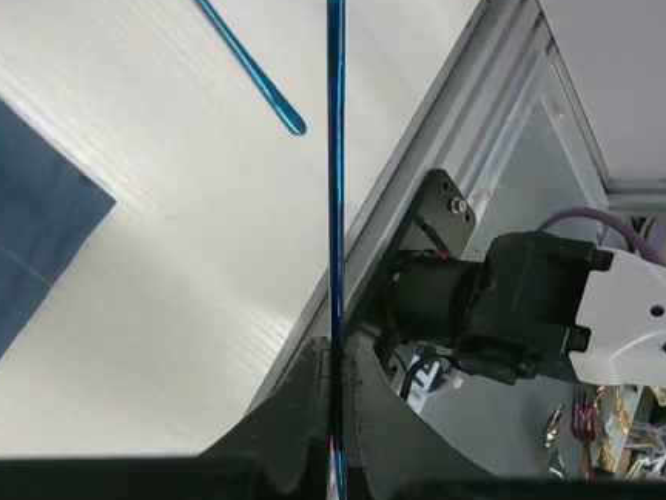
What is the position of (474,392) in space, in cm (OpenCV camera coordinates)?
(12.9, 13.0, 54.5)

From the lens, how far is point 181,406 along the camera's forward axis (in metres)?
0.329

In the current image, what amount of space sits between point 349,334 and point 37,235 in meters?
0.209

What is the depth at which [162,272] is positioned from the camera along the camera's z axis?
1.034ft

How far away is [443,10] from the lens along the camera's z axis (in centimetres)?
46.9

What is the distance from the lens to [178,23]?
311mm

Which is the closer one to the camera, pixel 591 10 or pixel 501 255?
pixel 501 255

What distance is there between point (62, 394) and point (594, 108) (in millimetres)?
579

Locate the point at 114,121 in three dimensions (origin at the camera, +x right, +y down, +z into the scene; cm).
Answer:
(-10.5, -6.2, 29.1)

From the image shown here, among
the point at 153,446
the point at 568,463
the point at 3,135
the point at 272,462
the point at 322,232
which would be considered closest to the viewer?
the point at 272,462

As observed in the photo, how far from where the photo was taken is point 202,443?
13.43 inches

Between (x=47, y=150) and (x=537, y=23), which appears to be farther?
(x=537, y=23)

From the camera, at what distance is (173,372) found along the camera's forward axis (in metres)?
0.324

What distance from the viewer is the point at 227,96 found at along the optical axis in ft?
1.102

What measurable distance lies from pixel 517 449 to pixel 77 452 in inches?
18.49

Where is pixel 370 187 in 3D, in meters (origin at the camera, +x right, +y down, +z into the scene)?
(0.026, -0.043, 0.425)

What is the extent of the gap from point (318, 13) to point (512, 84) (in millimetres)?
235

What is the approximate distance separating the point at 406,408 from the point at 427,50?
0.406 meters

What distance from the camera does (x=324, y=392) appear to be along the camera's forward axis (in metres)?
0.106

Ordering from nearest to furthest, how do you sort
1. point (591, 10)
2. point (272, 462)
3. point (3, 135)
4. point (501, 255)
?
point (272, 462) → point (3, 135) → point (501, 255) → point (591, 10)

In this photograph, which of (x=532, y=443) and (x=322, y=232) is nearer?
(x=322, y=232)

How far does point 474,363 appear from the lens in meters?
0.357

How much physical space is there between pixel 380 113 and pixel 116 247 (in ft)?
0.698
